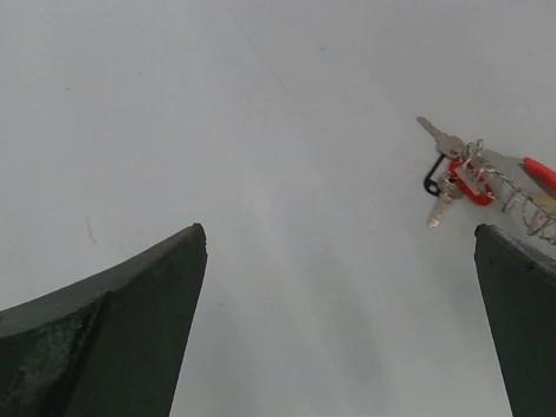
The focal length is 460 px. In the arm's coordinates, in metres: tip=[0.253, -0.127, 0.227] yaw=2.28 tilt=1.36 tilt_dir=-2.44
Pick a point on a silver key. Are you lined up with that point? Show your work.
Silver key: pixel (451, 146)
Where the gripper would land, going straight down: (328, 341)
Error right in the image: about 0.109 m
Error up in the image: about 0.169 m
Image right, in the arm's axes = (cos(yaw), sin(yaw)) = (cos(2.28), sin(2.28)) = (-0.651, 0.759)
Image up, in the arm's axes = (-sin(yaw), cos(yaw)) = (-0.759, -0.651)
Move = error right * image right + error up * image up = 0.109 * (-0.651, 0.759) + 0.169 * (-0.759, -0.651) = (-0.199, -0.027) m
New position = tip + move = (0.253, -0.127) + (-0.199, -0.027) = (0.054, -0.154) m
Distance to move = sqrt((-0.199)^2 + (-0.027)^2) = 0.201 m
Lined up (within 0.02 m)? 0.201 >= 0.02, so no
